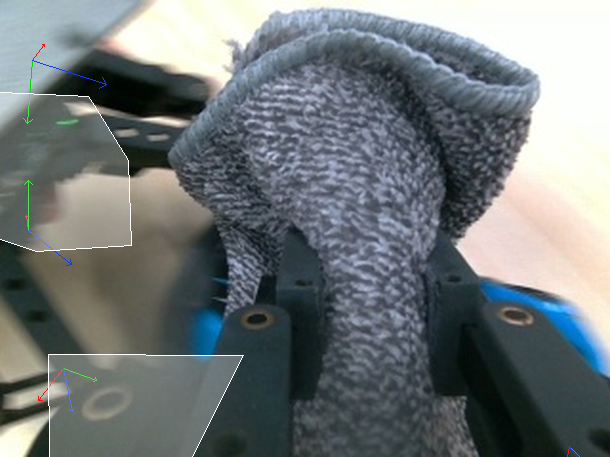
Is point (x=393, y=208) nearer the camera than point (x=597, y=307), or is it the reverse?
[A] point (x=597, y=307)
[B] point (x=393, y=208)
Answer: B
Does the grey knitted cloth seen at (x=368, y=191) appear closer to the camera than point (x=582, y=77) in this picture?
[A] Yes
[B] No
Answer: A
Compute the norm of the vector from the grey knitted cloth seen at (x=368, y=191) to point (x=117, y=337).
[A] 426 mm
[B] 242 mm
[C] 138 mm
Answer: C
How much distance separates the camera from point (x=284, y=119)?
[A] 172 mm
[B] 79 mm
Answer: B
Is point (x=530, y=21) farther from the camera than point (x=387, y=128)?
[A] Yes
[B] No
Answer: A
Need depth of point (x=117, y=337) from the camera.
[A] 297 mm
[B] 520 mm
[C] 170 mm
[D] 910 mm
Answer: C
